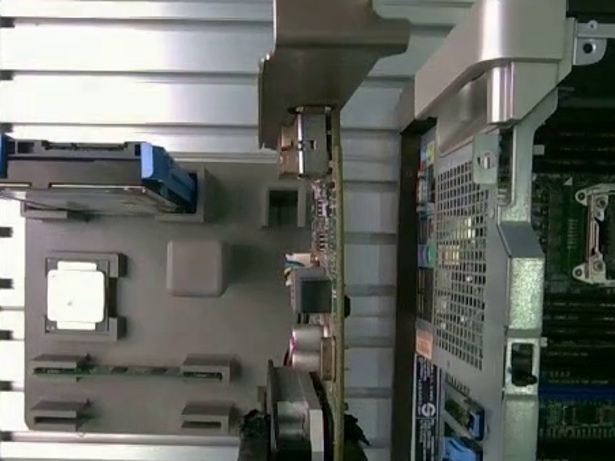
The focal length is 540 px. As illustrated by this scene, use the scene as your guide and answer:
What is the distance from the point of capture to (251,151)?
16.20 inches

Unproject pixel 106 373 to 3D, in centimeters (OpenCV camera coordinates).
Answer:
(-14.5, 10.3, 37.2)

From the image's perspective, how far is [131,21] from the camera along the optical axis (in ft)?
1.343

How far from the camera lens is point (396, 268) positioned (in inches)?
15.68

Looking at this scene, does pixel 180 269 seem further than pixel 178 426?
No

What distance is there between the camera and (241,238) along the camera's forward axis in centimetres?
40.2

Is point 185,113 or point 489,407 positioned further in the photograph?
point 185,113

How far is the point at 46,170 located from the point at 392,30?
19.9 cm

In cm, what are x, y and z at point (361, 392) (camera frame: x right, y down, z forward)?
(4.1, 12.5, 40.8)

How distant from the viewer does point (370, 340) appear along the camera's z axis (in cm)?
41.1

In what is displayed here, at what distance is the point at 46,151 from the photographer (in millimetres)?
249

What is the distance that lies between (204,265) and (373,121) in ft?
0.690

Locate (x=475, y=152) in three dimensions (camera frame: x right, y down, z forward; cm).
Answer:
(8.0, -3.7, 26.5)

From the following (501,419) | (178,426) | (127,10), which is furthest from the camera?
(127,10)

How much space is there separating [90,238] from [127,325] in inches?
2.79

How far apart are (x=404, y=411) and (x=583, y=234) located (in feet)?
0.604

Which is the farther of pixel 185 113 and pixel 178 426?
pixel 185 113

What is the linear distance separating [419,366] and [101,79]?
1.058 feet

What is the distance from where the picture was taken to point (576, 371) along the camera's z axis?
1.304 ft

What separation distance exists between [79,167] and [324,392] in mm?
176

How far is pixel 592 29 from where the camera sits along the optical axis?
0.835 ft

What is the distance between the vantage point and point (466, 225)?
0.304 metres

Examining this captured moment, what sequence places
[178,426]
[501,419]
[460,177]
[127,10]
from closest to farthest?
[501,419] < [460,177] < [178,426] < [127,10]
